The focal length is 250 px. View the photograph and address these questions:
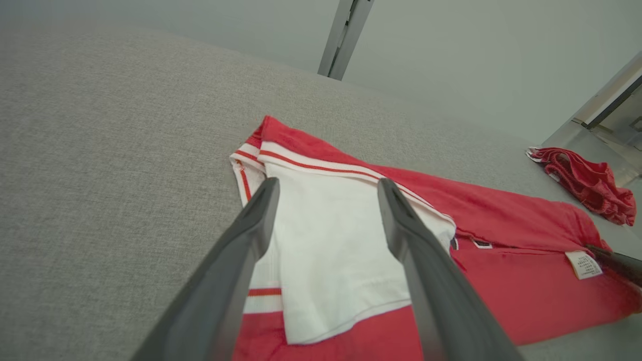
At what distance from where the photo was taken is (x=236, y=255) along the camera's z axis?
7.1cm

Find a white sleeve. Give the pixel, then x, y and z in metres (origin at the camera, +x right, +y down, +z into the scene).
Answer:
(332,241), at (0.009, 0.055, 0.195)

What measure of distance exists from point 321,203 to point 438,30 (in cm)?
69.4

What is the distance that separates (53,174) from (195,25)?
575 millimetres

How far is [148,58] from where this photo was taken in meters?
0.275

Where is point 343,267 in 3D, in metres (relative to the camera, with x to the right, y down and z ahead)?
(0.017, 0.072, 0.185)

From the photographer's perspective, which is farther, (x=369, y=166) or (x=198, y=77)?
(x=198, y=77)

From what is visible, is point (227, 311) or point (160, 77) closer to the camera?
point (227, 311)

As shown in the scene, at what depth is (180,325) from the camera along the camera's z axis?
54mm

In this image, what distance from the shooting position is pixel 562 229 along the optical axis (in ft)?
0.978

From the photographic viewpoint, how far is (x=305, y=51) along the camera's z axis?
657 millimetres

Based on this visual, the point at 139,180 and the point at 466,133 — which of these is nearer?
the point at 139,180

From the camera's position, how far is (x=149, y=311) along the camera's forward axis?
127 mm

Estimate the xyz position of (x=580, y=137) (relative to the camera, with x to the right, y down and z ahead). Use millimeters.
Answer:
(3189, -437, 2860)

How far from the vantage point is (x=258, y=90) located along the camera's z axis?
29.5cm

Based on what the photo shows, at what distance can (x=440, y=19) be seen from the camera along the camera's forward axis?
0.643 m

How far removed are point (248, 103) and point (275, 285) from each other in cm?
19.4

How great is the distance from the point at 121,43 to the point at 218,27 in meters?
0.366
